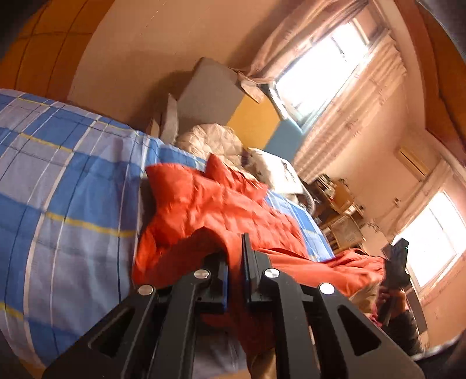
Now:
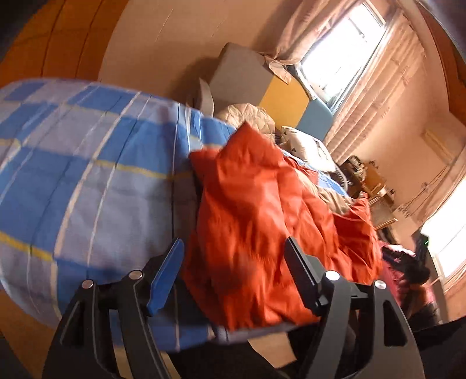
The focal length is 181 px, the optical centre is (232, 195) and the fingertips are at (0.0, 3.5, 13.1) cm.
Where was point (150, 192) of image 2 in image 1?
[97, 252]
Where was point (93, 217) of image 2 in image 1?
[49, 280]
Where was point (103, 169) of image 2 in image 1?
[54, 224]
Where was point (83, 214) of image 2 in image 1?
[40, 277]
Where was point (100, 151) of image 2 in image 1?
[51, 200]
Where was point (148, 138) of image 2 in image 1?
[98, 182]
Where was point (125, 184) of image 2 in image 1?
[74, 242]
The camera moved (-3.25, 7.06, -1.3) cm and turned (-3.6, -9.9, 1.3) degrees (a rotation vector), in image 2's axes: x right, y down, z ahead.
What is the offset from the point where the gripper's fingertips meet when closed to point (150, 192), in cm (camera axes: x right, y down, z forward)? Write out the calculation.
In image 1: (97, 252)
Lens distortion: too large to triangulate
Depth ≈ 22.7 cm
Right of the camera ≈ -11.0 cm
Down from the camera ≈ -0.3 cm
Offset = (right, down, depth) − fingertips = (-11.0, -0.3, 22.7) − (0.0, 3.5, 13.1) = (-11.0, -3.8, 9.6) cm
Would the fingertips close on that exact spot? no
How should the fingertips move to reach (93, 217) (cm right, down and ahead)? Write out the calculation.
In image 1: (49, 280)
Lens distortion: too large to triangulate
Depth ≈ 15.9 cm
Right of the camera ≈ -15.6 cm
Down from the camera ≈ 2.5 cm
Offset = (right, down, depth) − fingertips = (-15.6, 2.5, 15.9) − (0.0, 3.5, 13.1) = (-15.6, -1.0, 2.8) cm
Would the fingertips close on that exact spot? no
